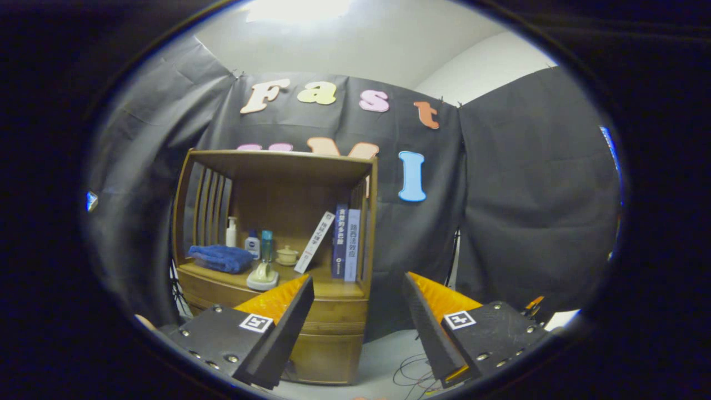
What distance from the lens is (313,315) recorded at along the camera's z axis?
353 mm

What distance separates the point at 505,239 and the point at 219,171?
1285 millimetres

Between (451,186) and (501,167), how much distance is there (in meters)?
0.328

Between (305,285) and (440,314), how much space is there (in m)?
0.096

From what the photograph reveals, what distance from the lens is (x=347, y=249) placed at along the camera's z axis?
52.0 centimetres

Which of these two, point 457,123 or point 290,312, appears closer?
point 290,312

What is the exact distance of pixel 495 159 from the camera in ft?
2.538

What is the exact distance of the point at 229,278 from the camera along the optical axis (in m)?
0.368

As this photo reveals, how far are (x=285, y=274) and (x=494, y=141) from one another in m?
1.249

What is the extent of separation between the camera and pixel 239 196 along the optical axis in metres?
0.671

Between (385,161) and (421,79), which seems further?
(421,79)

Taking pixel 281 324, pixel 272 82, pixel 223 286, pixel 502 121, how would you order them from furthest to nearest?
pixel 272 82
pixel 502 121
pixel 223 286
pixel 281 324

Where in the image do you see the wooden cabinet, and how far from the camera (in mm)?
(333, 333), 360 mm

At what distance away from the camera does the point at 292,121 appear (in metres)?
0.801

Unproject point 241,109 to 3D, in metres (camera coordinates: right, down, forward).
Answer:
(-0.685, -0.644, 0.724)

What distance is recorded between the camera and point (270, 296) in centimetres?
9.6

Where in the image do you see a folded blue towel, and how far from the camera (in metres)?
(221, 258), 0.384 metres

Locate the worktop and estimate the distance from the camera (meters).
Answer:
(333, 288), 0.445 meters

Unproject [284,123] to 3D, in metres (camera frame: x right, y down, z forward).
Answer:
(-0.399, -0.498, 0.789)

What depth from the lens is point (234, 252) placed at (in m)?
0.464
